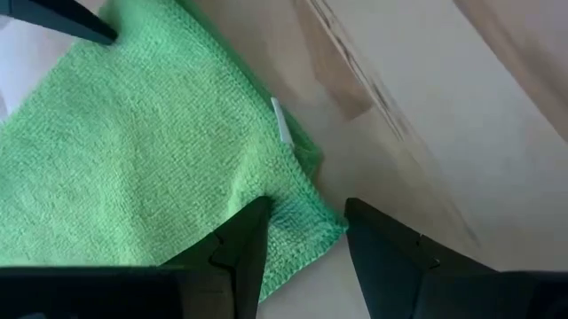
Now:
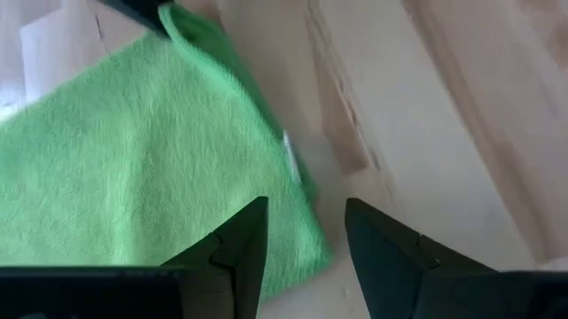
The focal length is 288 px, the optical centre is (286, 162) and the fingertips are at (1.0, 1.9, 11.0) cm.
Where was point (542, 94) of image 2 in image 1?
out of view
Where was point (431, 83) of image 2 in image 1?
out of view
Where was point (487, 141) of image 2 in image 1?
[513, 50]
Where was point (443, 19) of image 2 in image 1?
out of view
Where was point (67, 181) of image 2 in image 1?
[61, 193]
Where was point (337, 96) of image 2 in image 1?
[324, 32]
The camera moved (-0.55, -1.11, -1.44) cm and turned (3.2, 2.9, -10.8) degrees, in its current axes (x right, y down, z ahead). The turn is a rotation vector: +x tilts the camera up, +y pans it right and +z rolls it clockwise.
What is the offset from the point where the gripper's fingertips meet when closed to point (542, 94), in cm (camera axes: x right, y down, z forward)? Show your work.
In image 1: out of view, so can't triangulate
Depth by eye: about 11.3 cm
Right of the camera: about 10.2 cm
Down from the camera: about -2.7 cm
From the fingertips = (right, down, depth) - fingertips = (10.2, -2.7, 11.3) - (1.0, 1.9, 11.0) = (9.2, -4.6, 0.3) cm
Between the fingers? no
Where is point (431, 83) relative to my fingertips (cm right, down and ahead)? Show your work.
In image 1: out of view, so can't triangulate
Depth by eye: about 12.1 cm
Right of the camera = (x - centre x) * depth / focal length = (431 - 286) * 12.1 / 288 = 6.1 cm
Down from the camera = (y - centre y) * depth / focal length = (83 - 162) * 12.1 / 288 = -3.3 cm
From the fingertips = (right, down, depth) - fingertips = (6.1, -3.3, 12.1) - (1.0, 1.9, 11.0) = (5.1, -5.2, 1.1) cm
Between the fingers? no
